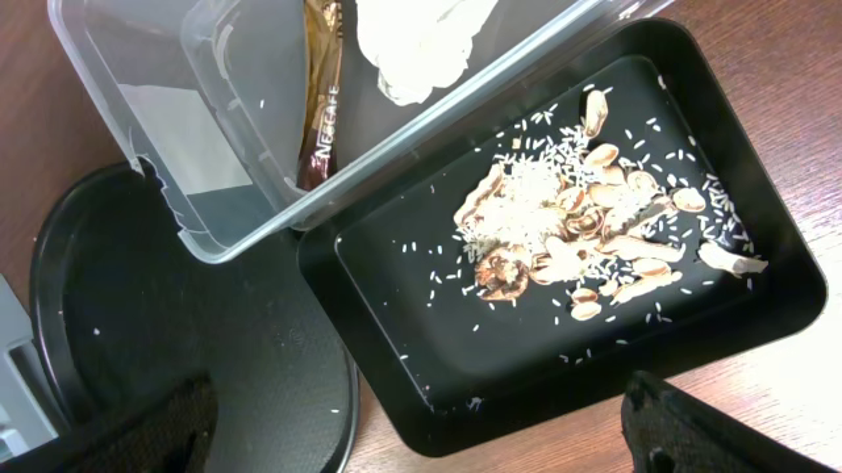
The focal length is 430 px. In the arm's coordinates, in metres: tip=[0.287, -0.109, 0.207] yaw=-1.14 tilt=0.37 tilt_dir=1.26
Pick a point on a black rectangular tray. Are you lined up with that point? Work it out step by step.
Black rectangular tray: pixel (478, 368)
Spot straight below the gripper: (503, 234)
Gap right in the image ≈ -0.014 m
Gap up in the image ≈ -0.106 m
Image right, in the arm's axes = (cos(yaw), sin(yaw)) = (cos(-1.14), sin(-1.14)) = (0.418, -0.909)
Image up, in the arm's axes = (-sin(yaw), cos(yaw)) = (0.909, 0.418)
Move = gap right × image right + gap up × image up = -0.014 × (0.418, -0.909) + (-0.106) × (0.909, 0.418) = (-0.102, -0.032) m
Target = tip + move = (0.287, -0.109) + (-0.102, -0.032) = (0.185, -0.141) m
Length of the move = √((-0.102)² + (-0.032)²) = 0.107 m
Lined up (within 0.02 m)? 0.107 ≥ 0.02, so no
